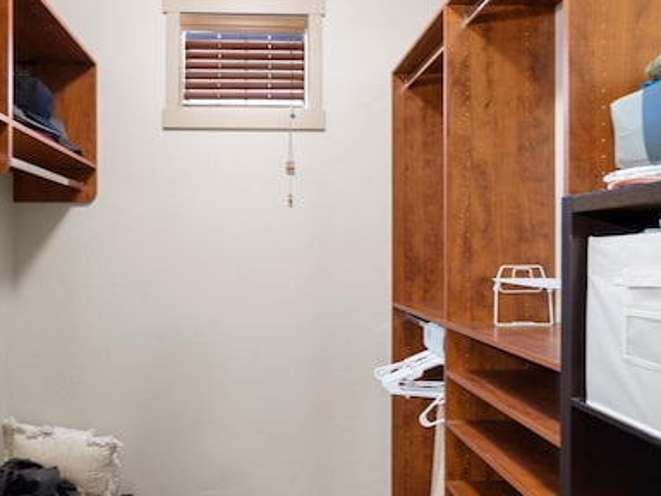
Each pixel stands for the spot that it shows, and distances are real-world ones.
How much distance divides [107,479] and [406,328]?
145cm

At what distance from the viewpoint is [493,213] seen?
1.81 m

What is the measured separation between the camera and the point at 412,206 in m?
2.51

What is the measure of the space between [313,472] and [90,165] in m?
1.69

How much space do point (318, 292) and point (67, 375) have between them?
3.92 ft

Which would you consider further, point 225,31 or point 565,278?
point 225,31

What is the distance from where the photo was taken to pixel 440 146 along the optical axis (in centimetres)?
255

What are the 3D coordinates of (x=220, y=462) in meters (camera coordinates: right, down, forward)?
(-0.51, 0.98, 2.48)

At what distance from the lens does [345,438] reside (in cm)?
256

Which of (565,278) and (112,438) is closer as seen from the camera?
(565,278)

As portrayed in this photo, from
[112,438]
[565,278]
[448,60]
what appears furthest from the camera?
[112,438]

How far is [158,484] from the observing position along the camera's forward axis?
7.98ft

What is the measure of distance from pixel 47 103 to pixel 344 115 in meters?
1.26

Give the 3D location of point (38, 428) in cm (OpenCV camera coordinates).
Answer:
(-126, 78, 226)

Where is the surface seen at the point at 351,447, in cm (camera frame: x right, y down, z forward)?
(9, 92, 256)

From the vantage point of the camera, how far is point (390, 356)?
2.57m

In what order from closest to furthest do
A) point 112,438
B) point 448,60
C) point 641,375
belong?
point 641,375 → point 448,60 → point 112,438

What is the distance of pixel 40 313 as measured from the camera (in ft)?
7.74

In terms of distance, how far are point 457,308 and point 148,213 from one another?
56.0 inches

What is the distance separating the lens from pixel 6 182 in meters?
2.26

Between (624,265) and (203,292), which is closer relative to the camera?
(624,265)

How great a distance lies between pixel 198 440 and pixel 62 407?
626 millimetres

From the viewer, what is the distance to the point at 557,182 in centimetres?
185
